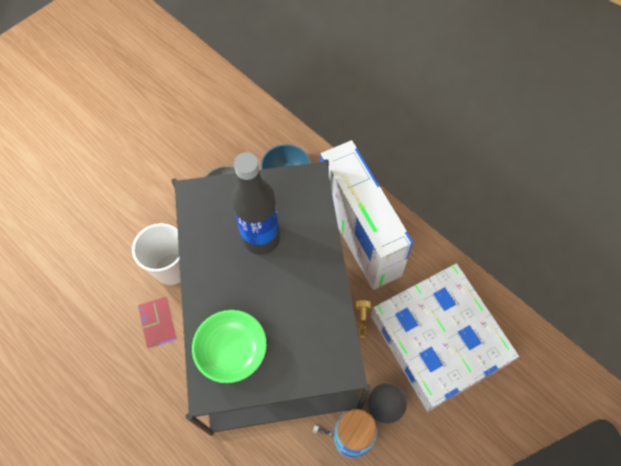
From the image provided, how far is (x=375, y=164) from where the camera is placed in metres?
2.06

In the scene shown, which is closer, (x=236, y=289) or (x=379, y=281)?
(x=236, y=289)

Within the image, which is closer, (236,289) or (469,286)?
(236,289)

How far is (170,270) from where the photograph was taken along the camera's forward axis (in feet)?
3.54

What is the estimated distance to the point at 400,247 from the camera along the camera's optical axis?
1012mm

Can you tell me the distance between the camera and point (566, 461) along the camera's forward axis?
1.01 meters

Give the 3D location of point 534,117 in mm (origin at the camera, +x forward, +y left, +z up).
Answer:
(2131, -794, 408)

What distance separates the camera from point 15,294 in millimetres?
1160

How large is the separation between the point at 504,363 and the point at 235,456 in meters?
0.48

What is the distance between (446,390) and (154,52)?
964mm

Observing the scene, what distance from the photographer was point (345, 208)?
42.76 inches

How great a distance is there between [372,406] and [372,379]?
7.5 centimetres

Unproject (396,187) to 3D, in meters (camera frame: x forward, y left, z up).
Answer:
(2.021, -0.286, 0.150)

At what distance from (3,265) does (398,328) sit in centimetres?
75.2

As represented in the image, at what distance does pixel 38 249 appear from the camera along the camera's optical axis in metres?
1.20

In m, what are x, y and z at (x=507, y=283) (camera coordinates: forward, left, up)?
(1.875, -0.615, -0.159)

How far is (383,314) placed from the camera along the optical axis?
3.531 feet

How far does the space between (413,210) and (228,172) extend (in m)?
0.90

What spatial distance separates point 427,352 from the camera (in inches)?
41.19

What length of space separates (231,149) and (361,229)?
38.7 centimetres
